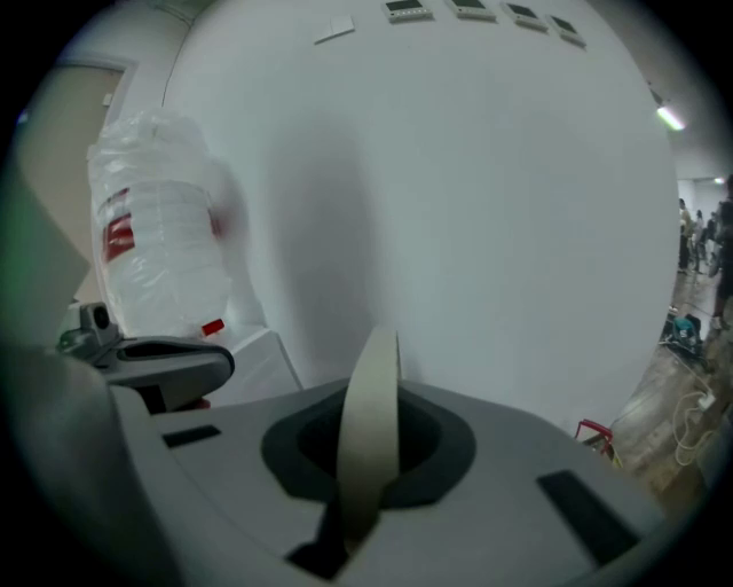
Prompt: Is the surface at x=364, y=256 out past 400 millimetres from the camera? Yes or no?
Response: No

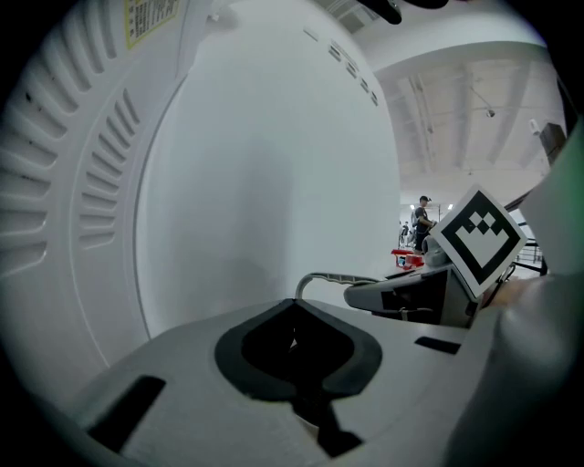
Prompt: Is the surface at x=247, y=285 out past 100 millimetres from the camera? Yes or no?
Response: Yes

